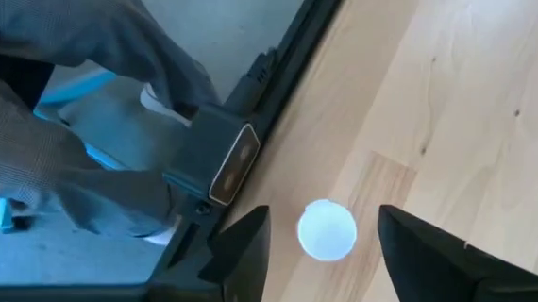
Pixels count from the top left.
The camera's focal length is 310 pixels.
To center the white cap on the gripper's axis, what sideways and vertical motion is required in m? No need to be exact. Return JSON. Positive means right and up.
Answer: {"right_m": 0.00, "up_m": -0.02}
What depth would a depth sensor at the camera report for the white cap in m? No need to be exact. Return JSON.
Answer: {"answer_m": 0.14}
